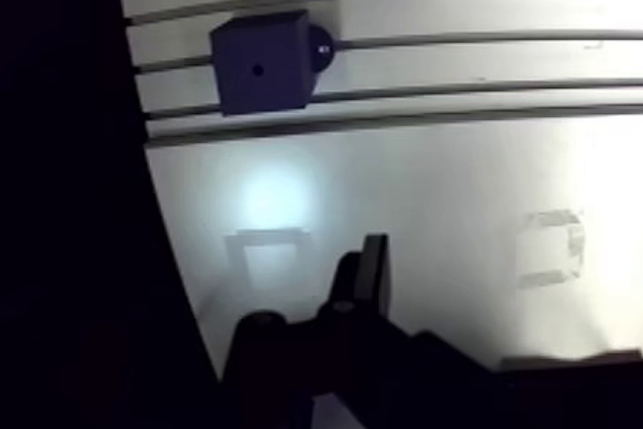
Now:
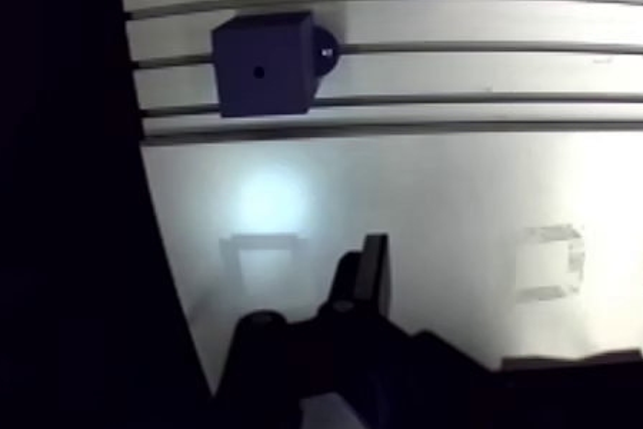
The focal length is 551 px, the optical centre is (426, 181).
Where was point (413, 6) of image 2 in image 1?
[406, 1]
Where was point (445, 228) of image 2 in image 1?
[445, 217]
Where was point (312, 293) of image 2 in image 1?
[317, 287]
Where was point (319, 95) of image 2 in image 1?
[316, 91]
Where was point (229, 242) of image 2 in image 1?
[234, 238]
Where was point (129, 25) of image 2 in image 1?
[129, 30]
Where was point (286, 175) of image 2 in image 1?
[288, 170]
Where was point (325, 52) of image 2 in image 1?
[321, 49]
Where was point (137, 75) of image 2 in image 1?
[139, 79]
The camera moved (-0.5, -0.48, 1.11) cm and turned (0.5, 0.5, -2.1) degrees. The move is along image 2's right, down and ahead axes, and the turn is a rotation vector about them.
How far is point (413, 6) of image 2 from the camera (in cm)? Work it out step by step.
Same point in image 1: (406, 1)
Lens distortion: too large to triangulate
Estimated depth: about 47.3 cm
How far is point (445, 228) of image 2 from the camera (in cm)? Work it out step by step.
Same point in image 1: (445, 217)
Lens distortion: small
With the camera's turn undone = (445, 217) rotated by (-0.5, -0.5, 2.1) degrees = (439, 222)
Shift in x = 439 - 445 = -6 px, too small to triangulate
Estimated depth: about 56.2 cm
